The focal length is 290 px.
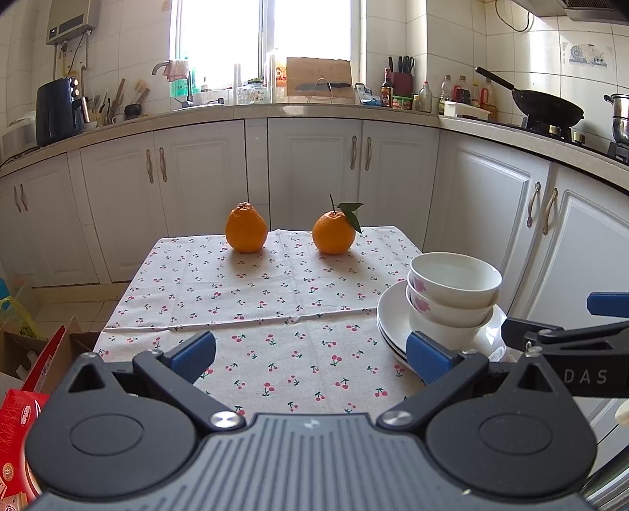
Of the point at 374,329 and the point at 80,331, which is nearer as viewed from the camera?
the point at 374,329

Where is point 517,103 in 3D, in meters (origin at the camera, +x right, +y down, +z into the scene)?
(0.792, -0.619, 0.791)

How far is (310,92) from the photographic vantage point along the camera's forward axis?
1.336 m

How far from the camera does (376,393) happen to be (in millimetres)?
290

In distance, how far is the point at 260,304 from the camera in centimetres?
42.5

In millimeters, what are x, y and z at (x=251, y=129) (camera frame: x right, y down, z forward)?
(-233, -518, 1029)

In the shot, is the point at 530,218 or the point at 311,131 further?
the point at 311,131

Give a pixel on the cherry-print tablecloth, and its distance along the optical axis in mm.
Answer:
[252, 299], 435 mm

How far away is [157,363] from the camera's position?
0.085 meters

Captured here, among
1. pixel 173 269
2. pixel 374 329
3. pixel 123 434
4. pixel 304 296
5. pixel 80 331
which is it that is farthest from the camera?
pixel 80 331

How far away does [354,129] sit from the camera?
1.093 metres

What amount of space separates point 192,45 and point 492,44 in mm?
1751

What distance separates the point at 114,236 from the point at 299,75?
1.221m

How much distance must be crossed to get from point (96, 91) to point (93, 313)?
124.1 centimetres

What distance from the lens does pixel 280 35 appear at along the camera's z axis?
1297 millimetres

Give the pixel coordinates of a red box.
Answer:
(24,429)

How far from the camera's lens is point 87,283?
120.2cm

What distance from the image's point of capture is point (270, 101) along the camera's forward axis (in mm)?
1341

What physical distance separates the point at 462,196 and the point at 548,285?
21.18 inches
